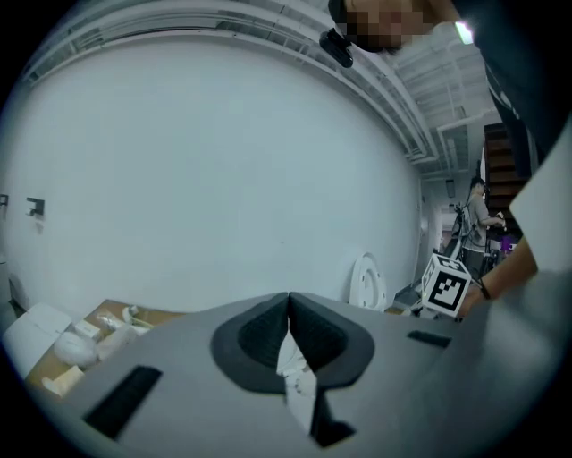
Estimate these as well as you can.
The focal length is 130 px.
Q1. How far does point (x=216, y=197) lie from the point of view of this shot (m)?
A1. 0.569 meters

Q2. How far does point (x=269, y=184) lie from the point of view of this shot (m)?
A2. 0.669 meters

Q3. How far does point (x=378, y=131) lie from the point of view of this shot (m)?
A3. 1.139 meters

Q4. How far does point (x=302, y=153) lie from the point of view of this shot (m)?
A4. 0.743 meters

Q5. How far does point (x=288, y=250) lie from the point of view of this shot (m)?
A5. 0.720 meters

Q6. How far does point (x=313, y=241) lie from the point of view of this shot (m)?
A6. 0.784 meters

